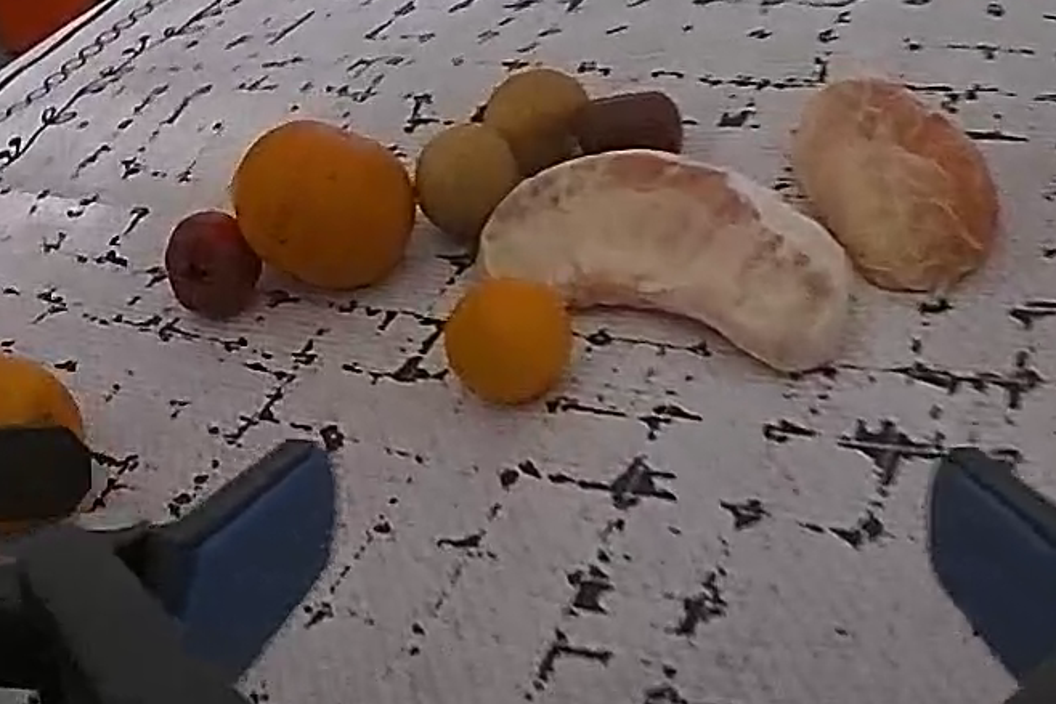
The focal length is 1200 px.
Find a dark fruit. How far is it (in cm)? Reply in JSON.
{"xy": [214, 270], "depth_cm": 27.3}
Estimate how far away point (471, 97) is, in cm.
33.8
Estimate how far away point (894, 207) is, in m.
0.25
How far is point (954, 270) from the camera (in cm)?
23.9
